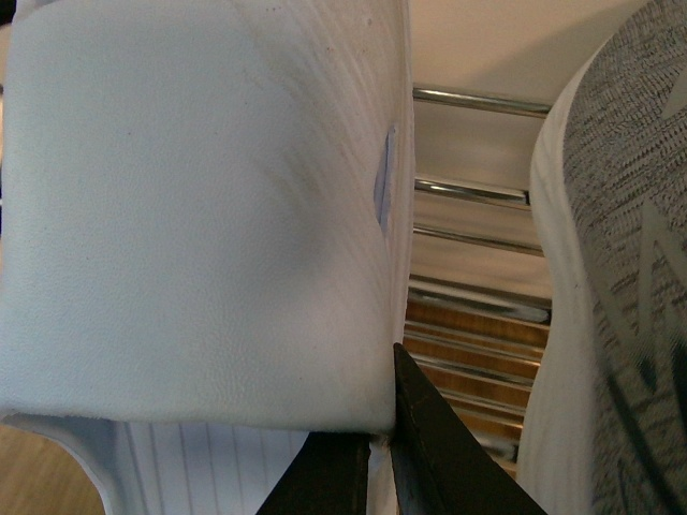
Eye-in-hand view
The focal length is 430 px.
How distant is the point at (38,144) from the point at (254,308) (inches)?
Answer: 1.7
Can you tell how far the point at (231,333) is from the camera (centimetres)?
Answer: 6.5
